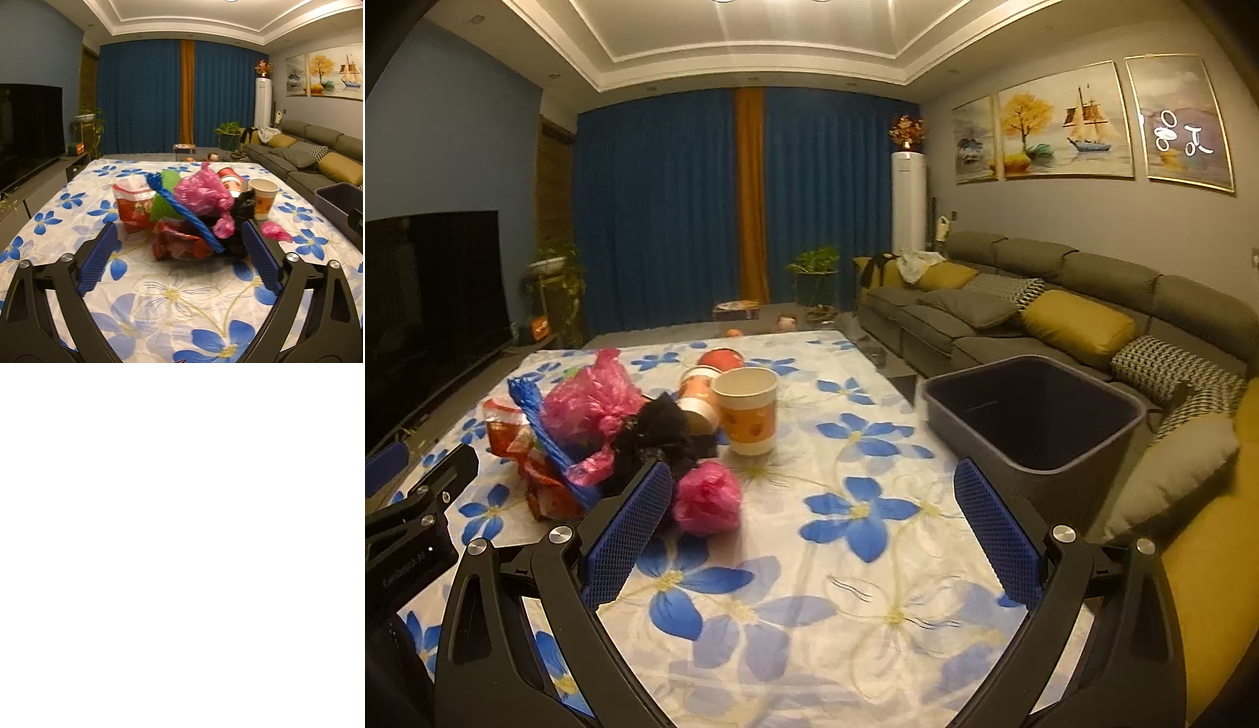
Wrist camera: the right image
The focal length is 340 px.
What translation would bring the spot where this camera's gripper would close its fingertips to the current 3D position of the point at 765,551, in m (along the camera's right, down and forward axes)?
(-0.035, 0.108, 0.113)

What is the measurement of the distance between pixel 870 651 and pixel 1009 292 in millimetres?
2066

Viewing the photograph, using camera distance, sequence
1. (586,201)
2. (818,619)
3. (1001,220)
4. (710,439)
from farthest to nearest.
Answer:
(586,201) > (1001,220) > (710,439) > (818,619)

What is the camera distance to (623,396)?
286 millimetres

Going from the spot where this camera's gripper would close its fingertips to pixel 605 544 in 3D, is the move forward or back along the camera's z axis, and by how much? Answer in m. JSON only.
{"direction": "back", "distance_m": 0.067}

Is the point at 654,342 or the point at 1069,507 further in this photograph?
the point at 654,342

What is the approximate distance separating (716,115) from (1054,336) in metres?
3.331

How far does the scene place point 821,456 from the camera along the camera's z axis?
1.175 ft

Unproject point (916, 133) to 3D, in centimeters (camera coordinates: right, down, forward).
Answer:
(107.7, -231.5, 275.4)

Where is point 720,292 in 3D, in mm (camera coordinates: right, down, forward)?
(-868, -725, 3270)

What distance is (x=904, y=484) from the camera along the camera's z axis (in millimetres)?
311

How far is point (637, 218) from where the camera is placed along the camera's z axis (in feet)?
9.260

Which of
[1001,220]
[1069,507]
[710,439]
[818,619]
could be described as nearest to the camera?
[818,619]

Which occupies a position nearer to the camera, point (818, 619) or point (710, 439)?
point (818, 619)

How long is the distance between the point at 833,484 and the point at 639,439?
18.0 centimetres

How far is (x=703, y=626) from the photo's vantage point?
17.4cm

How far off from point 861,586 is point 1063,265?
2.120 m

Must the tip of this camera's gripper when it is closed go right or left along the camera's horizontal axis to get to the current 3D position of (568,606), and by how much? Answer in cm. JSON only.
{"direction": "left", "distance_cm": 4.5}

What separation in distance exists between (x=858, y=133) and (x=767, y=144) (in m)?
0.941

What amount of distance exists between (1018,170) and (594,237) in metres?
3.779

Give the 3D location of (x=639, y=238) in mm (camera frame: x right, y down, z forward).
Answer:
(-1651, -1229, 2899)

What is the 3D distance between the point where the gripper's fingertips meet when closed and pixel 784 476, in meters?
0.213

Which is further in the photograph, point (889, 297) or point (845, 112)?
point (845, 112)

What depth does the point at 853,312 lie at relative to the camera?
135.80 inches

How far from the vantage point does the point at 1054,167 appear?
61.94 inches

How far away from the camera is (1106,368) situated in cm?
109.3

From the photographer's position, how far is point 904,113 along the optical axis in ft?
9.534
